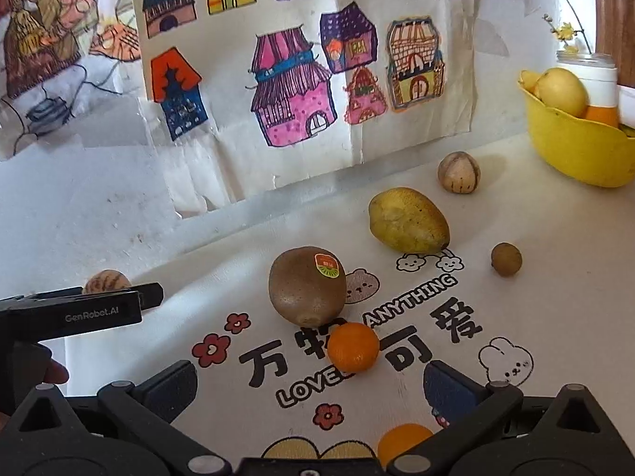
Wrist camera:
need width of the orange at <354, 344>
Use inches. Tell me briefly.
1.3 inches, roughly.
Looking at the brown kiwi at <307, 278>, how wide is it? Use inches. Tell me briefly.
Roughly 2.2 inches.
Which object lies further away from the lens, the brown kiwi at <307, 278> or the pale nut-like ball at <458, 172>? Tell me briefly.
The pale nut-like ball is deeper.
